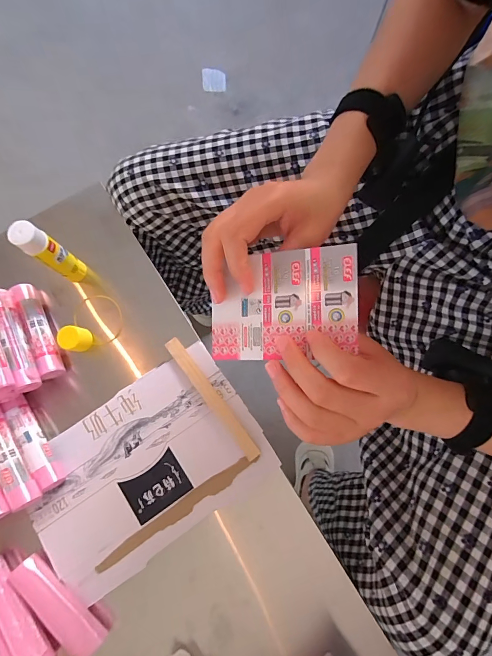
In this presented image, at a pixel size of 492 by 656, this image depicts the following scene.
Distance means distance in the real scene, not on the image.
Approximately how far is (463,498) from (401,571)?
0.087 meters

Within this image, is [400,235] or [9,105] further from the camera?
[9,105]

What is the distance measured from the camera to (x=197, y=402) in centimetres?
41.3

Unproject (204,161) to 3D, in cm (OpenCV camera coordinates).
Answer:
(-4.9, -19.9, 41.5)

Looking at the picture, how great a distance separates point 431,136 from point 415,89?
0.168 feet

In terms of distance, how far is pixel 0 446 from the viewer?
0.365 m

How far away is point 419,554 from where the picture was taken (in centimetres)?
29.0

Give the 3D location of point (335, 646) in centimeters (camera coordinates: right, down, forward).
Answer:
(10.7, 37.7, 38.3)

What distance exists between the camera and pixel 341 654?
37.7 cm

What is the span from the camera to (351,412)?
0.715 feet

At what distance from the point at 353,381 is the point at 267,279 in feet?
0.323

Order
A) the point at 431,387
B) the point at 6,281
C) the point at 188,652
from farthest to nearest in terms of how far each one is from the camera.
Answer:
the point at 6,281, the point at 188,652, the point at 431,387

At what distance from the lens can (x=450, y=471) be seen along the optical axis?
0.312 m

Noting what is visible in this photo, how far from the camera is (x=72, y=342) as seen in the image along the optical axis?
414 millimetres

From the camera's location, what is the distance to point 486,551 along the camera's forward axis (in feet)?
0.927

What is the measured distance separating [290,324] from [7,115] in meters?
1.301

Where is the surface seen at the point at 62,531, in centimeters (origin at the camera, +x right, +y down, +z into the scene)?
(-21.1, 23.5, 38.7)

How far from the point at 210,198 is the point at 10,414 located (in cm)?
34.7

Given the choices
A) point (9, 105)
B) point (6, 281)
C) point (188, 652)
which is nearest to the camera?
point (188, 652)

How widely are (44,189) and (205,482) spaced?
1.169m

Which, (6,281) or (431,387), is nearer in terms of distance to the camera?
(431,387)

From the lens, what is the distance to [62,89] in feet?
3.614
